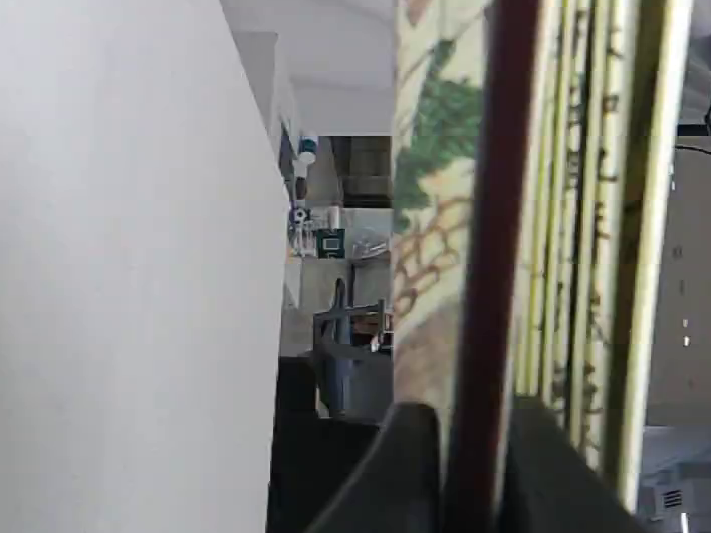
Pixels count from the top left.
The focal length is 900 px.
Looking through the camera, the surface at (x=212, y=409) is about 0.510 meters away.
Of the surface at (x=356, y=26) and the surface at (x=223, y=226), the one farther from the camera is the surface at (x=356, y=26).
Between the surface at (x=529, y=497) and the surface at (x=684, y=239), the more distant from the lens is the surface at (x=684, y=239).
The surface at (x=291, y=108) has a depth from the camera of 2.126 meters.
